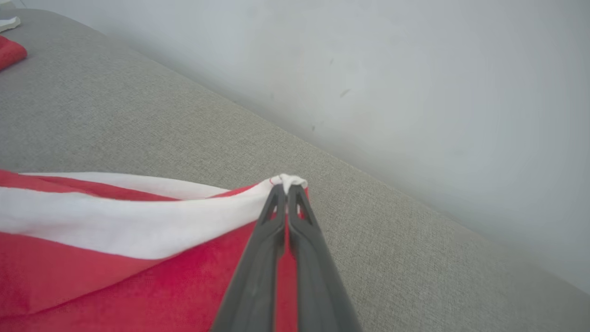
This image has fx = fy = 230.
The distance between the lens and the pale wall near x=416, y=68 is 281 millimeters.
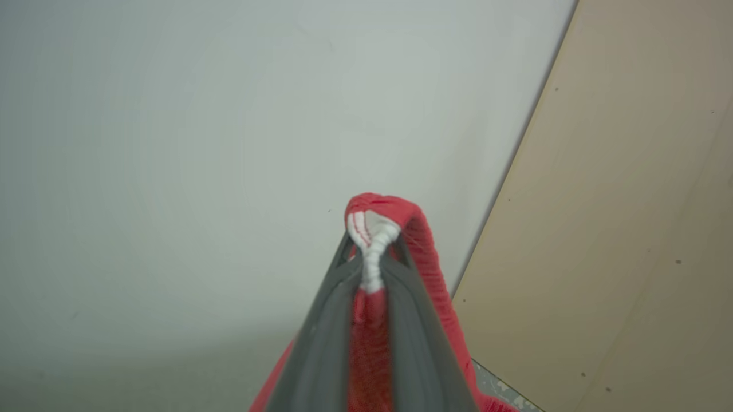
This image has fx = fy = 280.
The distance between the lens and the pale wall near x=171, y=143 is 389 millimeters.
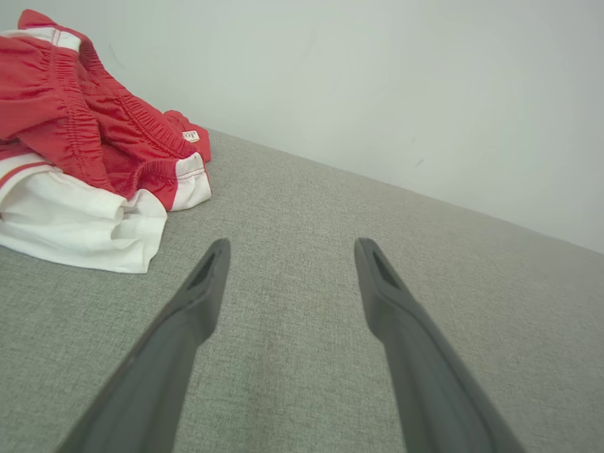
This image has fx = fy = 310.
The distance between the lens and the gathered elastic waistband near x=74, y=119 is 179 millimeters.
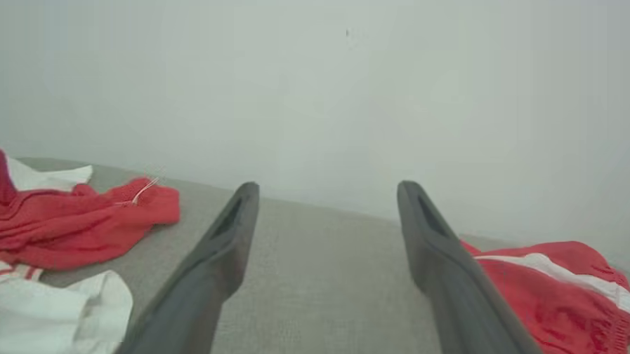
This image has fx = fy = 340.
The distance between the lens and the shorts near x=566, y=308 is 261 millimeters.
